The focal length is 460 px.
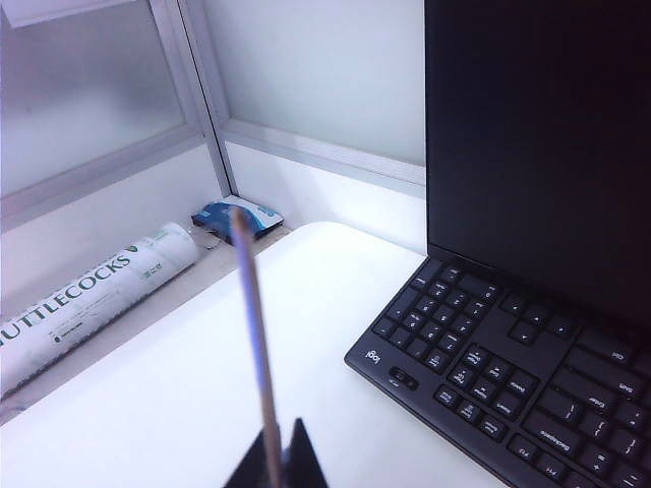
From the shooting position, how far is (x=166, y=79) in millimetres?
652

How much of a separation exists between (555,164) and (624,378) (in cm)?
16.1

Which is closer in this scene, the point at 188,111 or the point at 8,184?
the point at 8,184

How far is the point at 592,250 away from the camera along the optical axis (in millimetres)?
325

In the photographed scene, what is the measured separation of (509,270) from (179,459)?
310 millimetres

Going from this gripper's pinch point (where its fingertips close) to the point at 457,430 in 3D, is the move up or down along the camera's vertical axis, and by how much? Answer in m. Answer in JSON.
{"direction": "down", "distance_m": 0.102}

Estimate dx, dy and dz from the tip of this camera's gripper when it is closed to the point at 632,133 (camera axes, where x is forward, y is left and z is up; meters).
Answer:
(0.169, -0.181, 0.099)

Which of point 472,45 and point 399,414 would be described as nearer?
point 472,45

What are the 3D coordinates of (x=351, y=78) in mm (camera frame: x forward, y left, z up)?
(510, -22, 180)

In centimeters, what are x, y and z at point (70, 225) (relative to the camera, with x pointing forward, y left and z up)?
(60.5, 33.9, 2.3)

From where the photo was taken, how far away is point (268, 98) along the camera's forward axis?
2.051ft

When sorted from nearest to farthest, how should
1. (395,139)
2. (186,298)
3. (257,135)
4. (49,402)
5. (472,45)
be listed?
(472,45)
(49,402)
(395,139)
(186,298)
(257,135)

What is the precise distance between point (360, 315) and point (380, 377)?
93 millimetres

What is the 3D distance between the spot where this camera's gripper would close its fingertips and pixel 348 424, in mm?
303

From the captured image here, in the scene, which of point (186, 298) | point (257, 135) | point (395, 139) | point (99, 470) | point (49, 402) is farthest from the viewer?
point (257, 135)

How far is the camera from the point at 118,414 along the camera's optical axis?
1.356 ft

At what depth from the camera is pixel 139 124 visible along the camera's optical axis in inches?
25.43

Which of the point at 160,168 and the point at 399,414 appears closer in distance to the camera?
the point at 399,414

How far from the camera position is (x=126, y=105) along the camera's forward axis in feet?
2.041

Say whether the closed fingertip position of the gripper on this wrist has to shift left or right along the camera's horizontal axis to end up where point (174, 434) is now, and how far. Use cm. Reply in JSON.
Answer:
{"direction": "left", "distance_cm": 12.3}

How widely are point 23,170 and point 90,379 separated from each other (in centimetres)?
27.8

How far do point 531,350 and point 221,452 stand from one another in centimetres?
25.9

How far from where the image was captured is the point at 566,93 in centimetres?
27.8

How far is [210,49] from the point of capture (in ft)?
2.125

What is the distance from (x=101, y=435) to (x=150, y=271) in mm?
241

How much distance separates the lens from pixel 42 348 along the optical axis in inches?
19.90

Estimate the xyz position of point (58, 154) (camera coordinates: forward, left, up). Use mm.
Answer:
(579, 340, 110)
